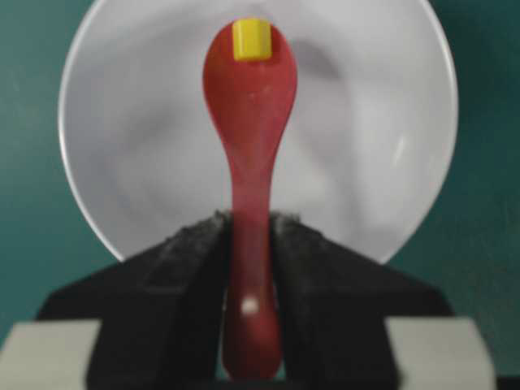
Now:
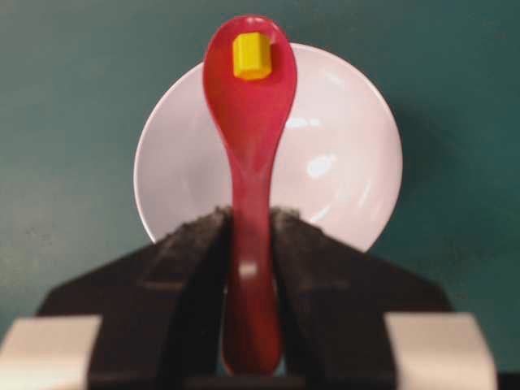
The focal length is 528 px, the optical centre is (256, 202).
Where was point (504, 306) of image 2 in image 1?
out of view
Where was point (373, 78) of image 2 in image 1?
out of view
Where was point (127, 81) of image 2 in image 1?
out of view
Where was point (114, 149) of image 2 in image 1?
[45, 66]
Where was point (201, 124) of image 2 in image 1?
[157, 38]
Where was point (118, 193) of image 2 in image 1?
[56, 129]
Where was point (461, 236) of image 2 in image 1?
[516, 192]
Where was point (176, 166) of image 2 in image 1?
[125, 104]
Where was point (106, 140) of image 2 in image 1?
[33, 53]
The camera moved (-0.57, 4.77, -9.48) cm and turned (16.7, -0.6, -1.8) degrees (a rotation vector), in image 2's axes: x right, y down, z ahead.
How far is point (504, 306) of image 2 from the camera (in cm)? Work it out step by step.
Same point in image 1: out of view, so can't triangulate
Estimated depth ≈ 31.1 cm
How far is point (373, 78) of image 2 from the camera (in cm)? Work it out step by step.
Same point in image 1: out of view, so can't triangulate
Estimated depth ≈ 37.8 cm
